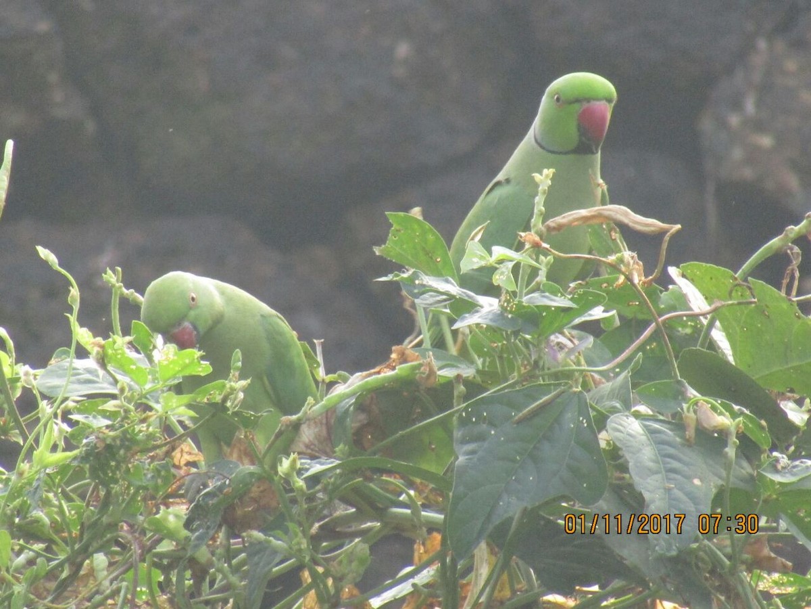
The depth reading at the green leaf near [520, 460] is 65 centimetres.
